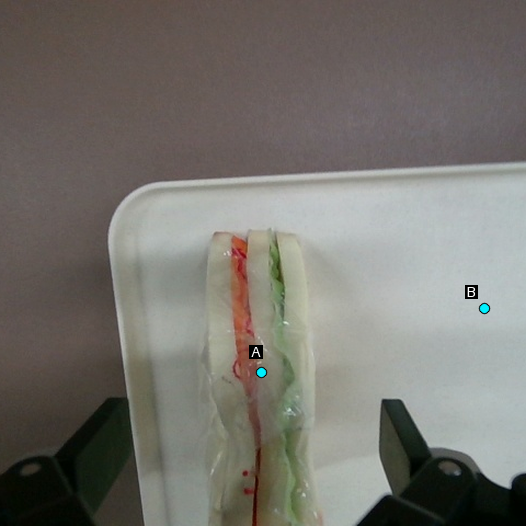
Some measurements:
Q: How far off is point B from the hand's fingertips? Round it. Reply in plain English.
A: I'd put it at 15 cm.
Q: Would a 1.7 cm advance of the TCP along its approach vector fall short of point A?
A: Yes.
